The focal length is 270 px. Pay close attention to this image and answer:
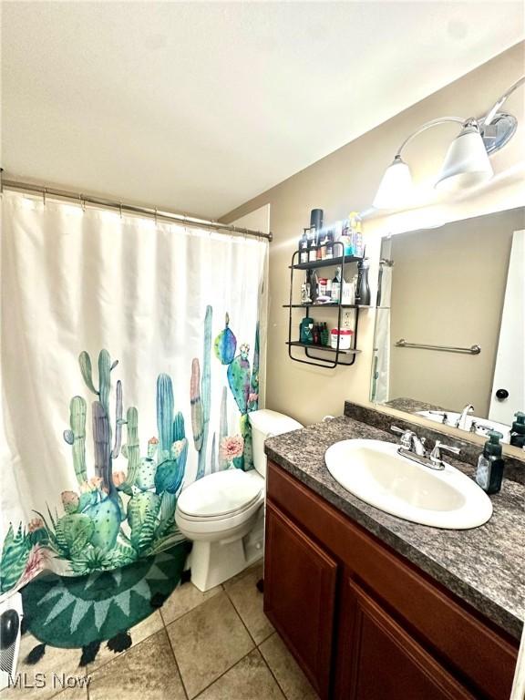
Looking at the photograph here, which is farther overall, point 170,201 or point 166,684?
point 170,201

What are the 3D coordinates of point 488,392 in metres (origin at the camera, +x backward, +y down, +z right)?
(-0.98, 0.15, 0.81)

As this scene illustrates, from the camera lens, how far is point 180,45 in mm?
861

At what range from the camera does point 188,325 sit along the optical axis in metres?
1.55

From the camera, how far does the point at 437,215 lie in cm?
106

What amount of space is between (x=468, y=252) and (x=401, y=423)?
27.9 inches

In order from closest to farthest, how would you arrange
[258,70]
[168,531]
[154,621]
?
1. [258,70]
2. [154,621]
3. [168,531]

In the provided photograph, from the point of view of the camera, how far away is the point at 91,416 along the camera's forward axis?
52.7 inches

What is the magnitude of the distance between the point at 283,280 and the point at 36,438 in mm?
1557

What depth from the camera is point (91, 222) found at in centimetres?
126

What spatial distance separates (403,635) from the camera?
2.13 ft

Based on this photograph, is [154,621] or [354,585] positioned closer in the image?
[354,585]

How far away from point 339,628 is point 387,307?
1.17 m

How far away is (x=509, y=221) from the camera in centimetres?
91

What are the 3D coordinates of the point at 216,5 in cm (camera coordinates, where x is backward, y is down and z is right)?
(-75, -95, -13)

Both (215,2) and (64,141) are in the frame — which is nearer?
(215,2)

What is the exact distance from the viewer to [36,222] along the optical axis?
3.86 ft

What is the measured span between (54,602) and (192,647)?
0.74m

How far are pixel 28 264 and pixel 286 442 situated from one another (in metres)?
1.34

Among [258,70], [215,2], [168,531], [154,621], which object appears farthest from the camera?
[168,531]

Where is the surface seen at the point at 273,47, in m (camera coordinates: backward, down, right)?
(-0.86, -0.96, 0.04)

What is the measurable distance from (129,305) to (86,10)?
3.20 ft

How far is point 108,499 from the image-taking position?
1409 millimetres
